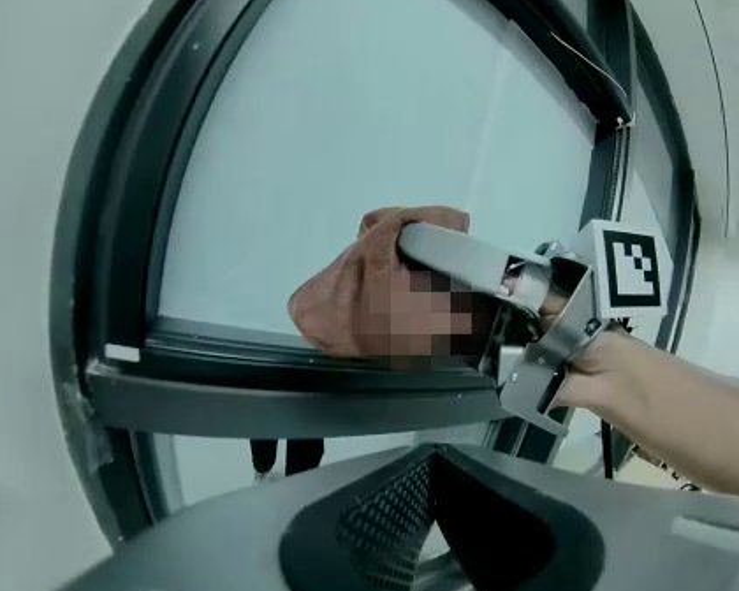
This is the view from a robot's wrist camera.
Work out how far pixel [644, 157] is from the camera's viewpoint. Give it in mm. Tell me briefly.

It's about 755 millimetres away.

How far away from the viewer does pixel [526, 380] sit, in mm? Tell me briefly.

Estimated at 148 millimetres.

What is the depth value of pixel [296, 175], in mm? Tell me briefly.

It's about 333 millimetres away.

